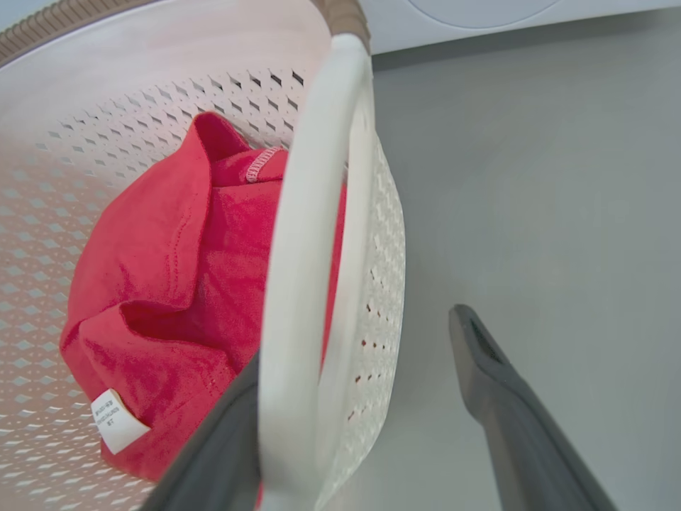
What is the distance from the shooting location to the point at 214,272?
0.551 ft

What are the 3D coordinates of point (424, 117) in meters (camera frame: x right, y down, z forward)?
(0.056, -0.090, 0.222)

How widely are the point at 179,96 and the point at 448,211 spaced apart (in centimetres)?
15.7

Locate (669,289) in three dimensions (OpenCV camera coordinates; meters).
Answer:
(0.170, 0.018, 0.159)

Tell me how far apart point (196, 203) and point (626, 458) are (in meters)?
0.244

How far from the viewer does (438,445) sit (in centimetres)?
17.9

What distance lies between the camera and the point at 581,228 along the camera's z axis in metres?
0.181

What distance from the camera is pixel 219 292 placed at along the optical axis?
0.167 meters

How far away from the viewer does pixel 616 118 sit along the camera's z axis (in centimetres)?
18.1

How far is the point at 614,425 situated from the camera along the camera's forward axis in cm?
15.7

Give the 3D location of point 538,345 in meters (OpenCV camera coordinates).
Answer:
(0.108, 0.050, 0.177)

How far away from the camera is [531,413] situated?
0.066 metres

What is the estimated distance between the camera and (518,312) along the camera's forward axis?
183 mm

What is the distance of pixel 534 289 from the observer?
0.183 m

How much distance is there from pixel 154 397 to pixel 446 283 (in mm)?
159

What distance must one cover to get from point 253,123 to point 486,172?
0.136 meters

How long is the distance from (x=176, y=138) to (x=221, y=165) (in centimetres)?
4.3

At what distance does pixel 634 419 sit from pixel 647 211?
0.359 feet
